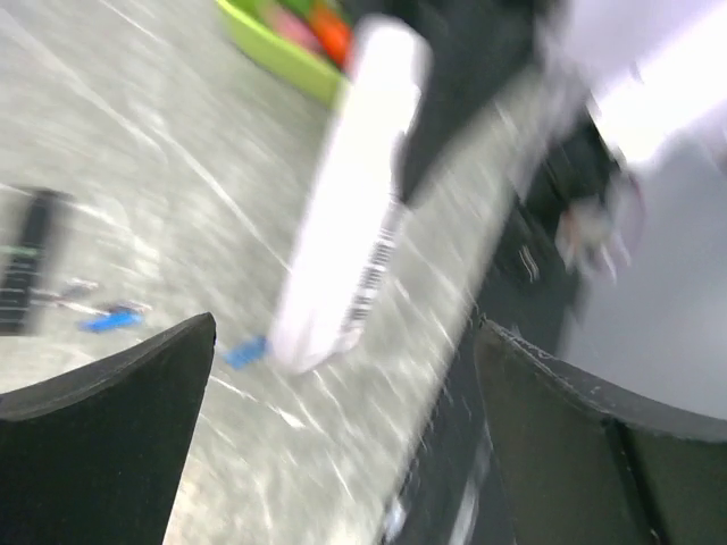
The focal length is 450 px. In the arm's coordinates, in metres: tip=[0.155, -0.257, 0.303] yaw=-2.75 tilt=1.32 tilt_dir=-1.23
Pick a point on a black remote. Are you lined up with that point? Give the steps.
Black remote: at (28, 254)
Where the gripper would land if lowered straight down: (335, 347)
Gap right in the picture ≈ -0.266 m
Gap up in the picture ≈ 0.144 m
Picture right, in the arm's axes = (cos(yaw), sin(yaw)) = (cos(-2.75), sin(-2.75)) = (-0.924, -0.382)
Picture up, in the arm's axes = (-sin(yaw), cos(yaw)) = (0.382, -0.924)
Move = gap right * picture right + gap up * picture up = -0.266 * (-0.924, -0.382) + 0.144 * (0.382, -0.924) = (0.301, -0.031) m
Goal = tip + move = (0.155, -0.257) + (0.301, -0.031) = (0.456, -0.288) m
Distance to move = sqrt(0.301^2 + (-0.031)^2) = 0.303 m
Lined up (within 0.02 m)? 0.303 >= 0.02, so no
